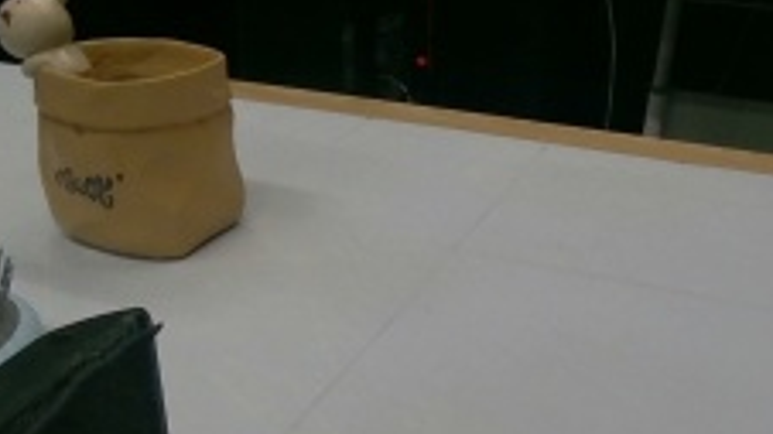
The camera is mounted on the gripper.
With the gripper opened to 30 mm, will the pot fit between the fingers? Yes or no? no
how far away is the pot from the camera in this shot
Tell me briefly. Its depth is about 290 mm.
